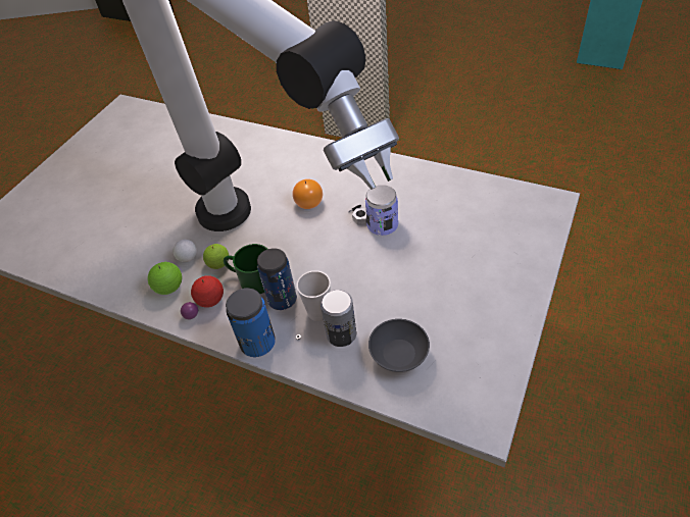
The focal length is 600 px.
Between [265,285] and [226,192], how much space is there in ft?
1.065

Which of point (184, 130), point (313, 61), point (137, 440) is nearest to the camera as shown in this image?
point (313, 61)

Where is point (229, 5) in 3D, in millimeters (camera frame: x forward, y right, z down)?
(1016, -200, -437)

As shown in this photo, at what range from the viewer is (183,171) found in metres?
1.436

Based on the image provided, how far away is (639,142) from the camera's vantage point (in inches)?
101.28

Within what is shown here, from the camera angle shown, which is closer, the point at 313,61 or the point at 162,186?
the point at 313,61

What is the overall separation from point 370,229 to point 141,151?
0.788 m

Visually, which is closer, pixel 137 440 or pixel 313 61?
pixel 313 61

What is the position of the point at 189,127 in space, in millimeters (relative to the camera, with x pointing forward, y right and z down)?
(1332, -351, -295)

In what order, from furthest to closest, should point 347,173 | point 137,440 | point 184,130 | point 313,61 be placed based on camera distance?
point 137,440, point 347,173, point 184,130, point 313,61

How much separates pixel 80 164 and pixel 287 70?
102.5 cm

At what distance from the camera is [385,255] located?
56.79 inches

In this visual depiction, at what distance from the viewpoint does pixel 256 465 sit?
1.783 m

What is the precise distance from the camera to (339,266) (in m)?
1.432

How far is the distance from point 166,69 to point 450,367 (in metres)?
0.852

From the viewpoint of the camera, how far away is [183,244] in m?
1.446

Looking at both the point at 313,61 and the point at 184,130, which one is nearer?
the point at 313,61

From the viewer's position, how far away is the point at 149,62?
48.41 inches

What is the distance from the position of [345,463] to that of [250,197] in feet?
2.701

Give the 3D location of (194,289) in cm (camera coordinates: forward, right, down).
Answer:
(134.5, -34.0, 6.9)

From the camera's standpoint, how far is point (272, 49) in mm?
1027

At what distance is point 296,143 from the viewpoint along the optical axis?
5.761 ft

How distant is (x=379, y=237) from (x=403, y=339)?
30.7 cm
